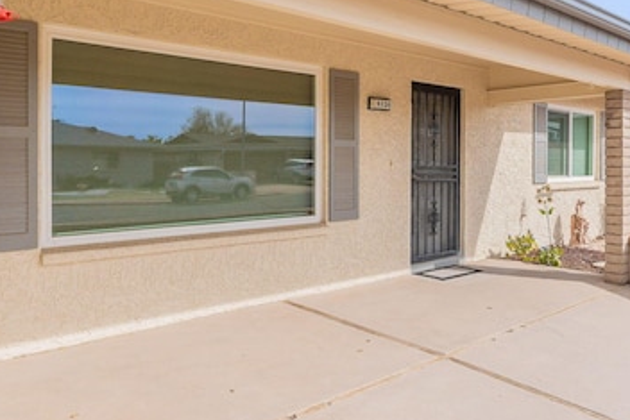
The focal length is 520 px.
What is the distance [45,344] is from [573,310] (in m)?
4.59

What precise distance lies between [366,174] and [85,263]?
9.81 ft

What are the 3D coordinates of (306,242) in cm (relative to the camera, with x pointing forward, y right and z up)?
(554, -6, -31)

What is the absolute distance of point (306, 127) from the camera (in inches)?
215

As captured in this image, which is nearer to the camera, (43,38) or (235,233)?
(43,38)

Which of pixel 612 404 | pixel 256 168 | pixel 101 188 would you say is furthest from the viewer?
pixel 256 168

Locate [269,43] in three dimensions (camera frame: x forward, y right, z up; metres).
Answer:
(5.01, -0.43, 1.65)

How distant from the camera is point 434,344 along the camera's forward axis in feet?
13.5

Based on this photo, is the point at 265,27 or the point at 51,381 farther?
the point at 265,27

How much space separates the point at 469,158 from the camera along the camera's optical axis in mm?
7020

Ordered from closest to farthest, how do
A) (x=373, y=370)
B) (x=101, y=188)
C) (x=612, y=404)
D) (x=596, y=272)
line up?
1. (x=612, y=404)
2. (x=373, y=370)
3. (x=101, y=188)
4. (x=596, y=272)

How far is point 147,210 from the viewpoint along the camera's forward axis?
4618 millimetres

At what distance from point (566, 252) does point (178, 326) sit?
20.5 feet

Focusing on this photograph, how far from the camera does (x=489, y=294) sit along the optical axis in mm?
5556

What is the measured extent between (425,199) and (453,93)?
1.53 meters

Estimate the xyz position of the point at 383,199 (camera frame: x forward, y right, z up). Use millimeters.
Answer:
(6127, 838, 147)

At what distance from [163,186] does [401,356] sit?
2.46 meters

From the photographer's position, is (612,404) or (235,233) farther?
(235,233)

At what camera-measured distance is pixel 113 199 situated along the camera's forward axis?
14.6 ft

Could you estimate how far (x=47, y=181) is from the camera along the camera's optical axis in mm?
4106

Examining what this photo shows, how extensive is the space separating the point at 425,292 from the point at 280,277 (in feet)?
5.21

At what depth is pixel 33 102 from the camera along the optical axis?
155 inches

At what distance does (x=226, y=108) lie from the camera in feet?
16.1
